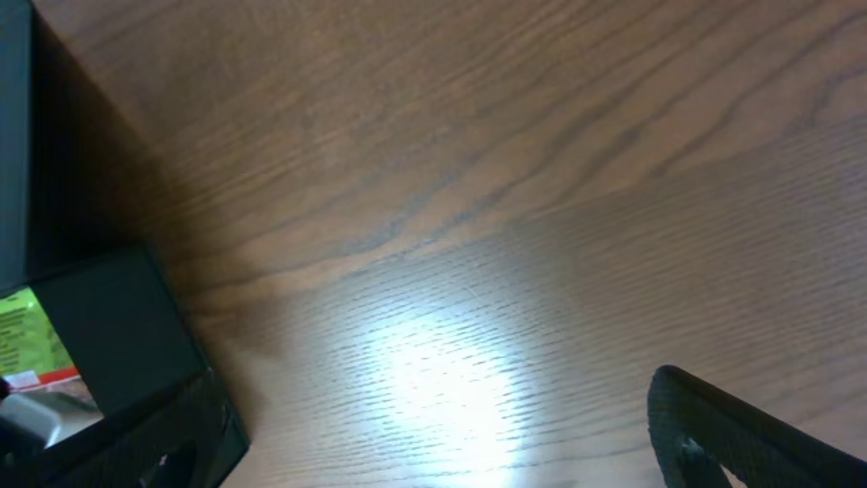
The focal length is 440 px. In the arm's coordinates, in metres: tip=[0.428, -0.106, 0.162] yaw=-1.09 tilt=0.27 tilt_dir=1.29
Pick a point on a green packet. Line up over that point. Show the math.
Green packet: at (37, 365)
Spot straight below the gripper: (488, 231)
Offset right in the picture ≈ -0.341 m
Offset up in the picture ≈ -0.119 m
Picture right, in the arm's axes = (cos(yaw), sin(yaw)) = (cos(-1.09), sin(-1.09)) = (0.462, -0.887)
Picture up, in the arm's axes = (-sin(yaw), cos(yaw)) = (0.887, 0.462)
Move = offset right × picture right + offset up × picture up = -0.341 × (0.462, -0.887) + (-0.119) × (0.887, 0.462) = (-0.263, 0.247) m
Target = tip + move = (0.428, -0.106) + (-0.263, 0.247) = (0.165, 0.141) m
Length of the move = √((-0.263)² + 0.247²) = 0.361 m
Lined up before moving (within 0.02 m)? 0.361 ≥ 0.02, so no
